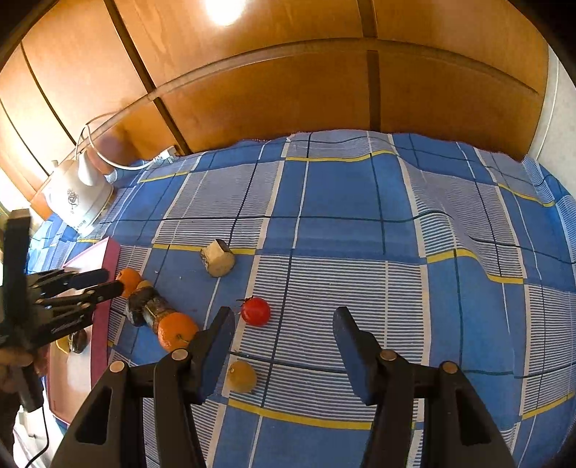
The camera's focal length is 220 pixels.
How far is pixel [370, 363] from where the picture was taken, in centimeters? 7.0 centimeters.
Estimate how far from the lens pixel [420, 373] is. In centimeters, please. 6.4 centimeters.
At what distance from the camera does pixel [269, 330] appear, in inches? 7.4 inches.
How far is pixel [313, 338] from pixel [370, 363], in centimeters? 11.5 centimeters.
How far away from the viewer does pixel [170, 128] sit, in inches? 15.4 inches.
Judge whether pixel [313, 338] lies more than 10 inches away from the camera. No.
